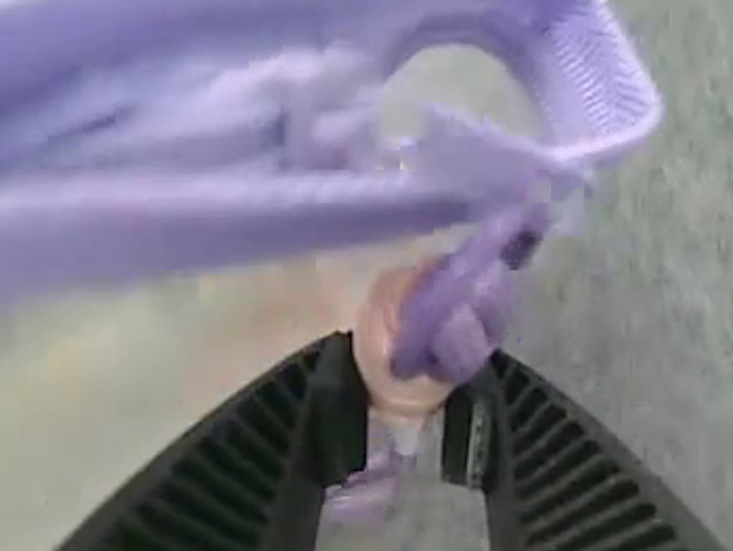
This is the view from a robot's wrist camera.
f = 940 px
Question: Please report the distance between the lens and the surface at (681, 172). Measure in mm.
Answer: 344 mm.

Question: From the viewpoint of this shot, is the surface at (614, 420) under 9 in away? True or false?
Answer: False.

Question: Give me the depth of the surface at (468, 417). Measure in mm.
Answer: 120 mm.

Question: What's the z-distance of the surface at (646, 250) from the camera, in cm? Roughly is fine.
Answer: 34 cm.

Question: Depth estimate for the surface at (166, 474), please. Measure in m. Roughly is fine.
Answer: 0.10 m.

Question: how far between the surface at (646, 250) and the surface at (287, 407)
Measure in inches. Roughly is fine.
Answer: 10 in.

